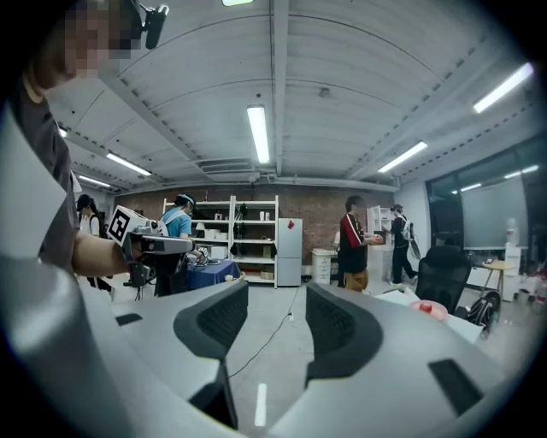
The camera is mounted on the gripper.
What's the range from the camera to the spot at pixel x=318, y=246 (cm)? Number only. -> 332.2
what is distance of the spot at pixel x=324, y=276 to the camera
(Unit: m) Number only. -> 2.722
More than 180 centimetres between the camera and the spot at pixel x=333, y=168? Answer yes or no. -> yes
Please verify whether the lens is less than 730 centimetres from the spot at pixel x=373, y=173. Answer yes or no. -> yes
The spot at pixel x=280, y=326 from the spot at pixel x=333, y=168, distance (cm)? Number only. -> 363.2
